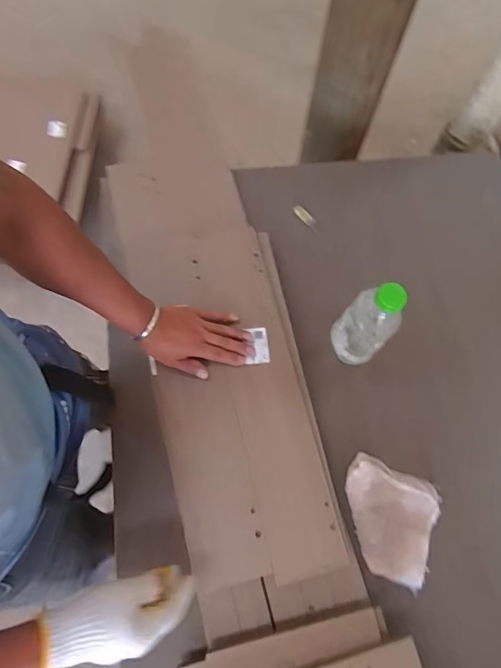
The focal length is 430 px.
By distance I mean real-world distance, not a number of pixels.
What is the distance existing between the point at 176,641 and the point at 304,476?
0.290 meters

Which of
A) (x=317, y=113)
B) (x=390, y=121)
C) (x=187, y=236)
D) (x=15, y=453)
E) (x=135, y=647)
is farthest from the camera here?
(x=390, y=121)

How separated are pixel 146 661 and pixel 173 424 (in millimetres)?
323

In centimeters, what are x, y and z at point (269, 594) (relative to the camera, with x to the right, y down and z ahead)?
(2.8, 38.1, 62.9)

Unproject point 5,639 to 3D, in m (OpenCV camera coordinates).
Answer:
(-0.231, 0.288, 0.405)

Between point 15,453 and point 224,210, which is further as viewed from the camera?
point 224,210

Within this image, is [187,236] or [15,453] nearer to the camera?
[15,453]

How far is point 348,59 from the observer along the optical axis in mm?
878

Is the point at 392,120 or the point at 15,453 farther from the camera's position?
the point at 392,120

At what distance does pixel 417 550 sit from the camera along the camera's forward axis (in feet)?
2.131

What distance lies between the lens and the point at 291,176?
87.5cm

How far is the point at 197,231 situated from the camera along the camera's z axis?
77.3cm

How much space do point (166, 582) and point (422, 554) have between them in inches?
15.15

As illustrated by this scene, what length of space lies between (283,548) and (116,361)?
390mm

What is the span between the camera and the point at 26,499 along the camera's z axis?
0.433m

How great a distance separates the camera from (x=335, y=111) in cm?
97.1

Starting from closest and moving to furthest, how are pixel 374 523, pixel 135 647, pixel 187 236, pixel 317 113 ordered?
pixel 135 647 → pixel 374 523 → pixel 187 236 → pixel 317 113

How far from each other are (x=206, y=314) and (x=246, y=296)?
0.253 ft

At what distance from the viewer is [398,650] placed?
0.578m

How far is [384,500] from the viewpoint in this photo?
672 mm

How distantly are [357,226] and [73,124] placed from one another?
106.8 cm

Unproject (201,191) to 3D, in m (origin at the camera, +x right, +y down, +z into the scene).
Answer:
(-0.090, -0.263, 0.794)

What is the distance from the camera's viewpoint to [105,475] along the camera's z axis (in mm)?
756
